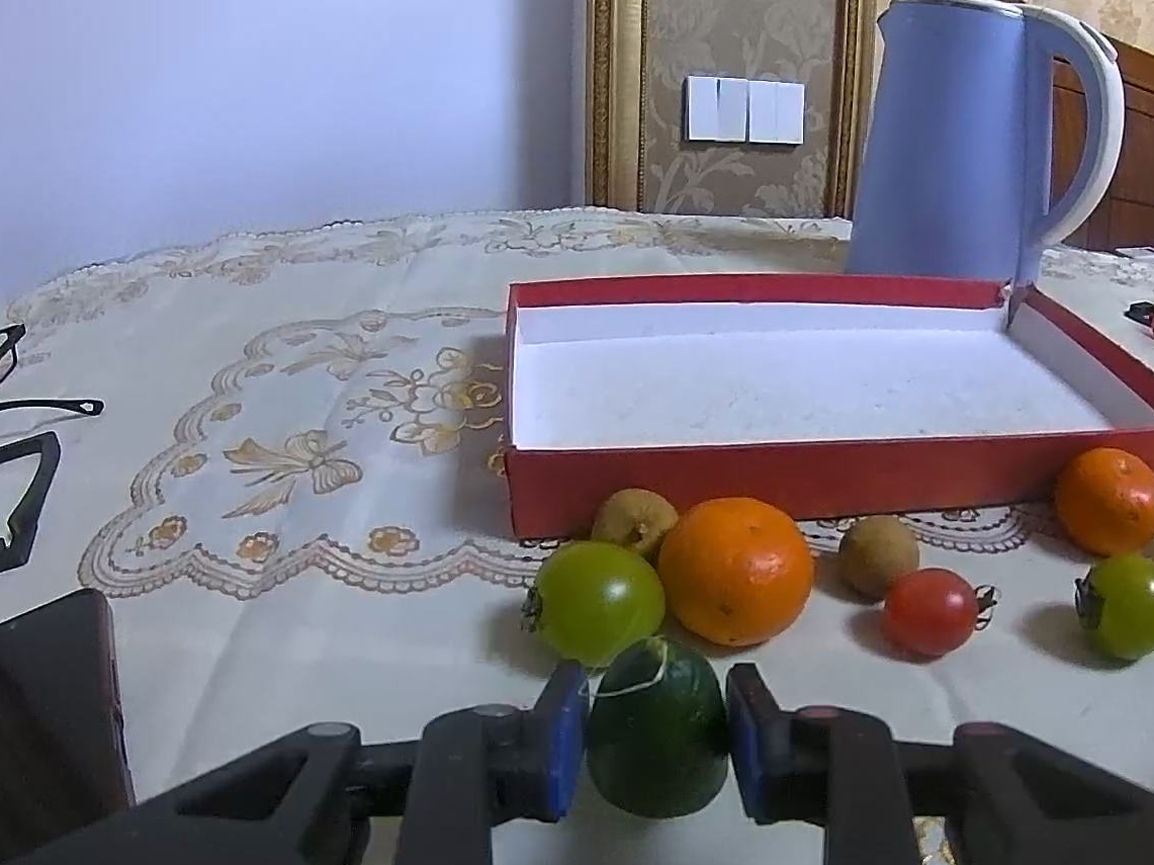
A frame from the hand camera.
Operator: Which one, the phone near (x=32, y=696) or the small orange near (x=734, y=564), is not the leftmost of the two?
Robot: the small orange
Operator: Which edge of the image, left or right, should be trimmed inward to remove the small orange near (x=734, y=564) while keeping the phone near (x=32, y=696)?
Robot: right
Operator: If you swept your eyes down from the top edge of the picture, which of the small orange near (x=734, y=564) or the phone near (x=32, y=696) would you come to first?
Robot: the small orange
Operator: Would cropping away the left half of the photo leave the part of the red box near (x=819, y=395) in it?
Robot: yes
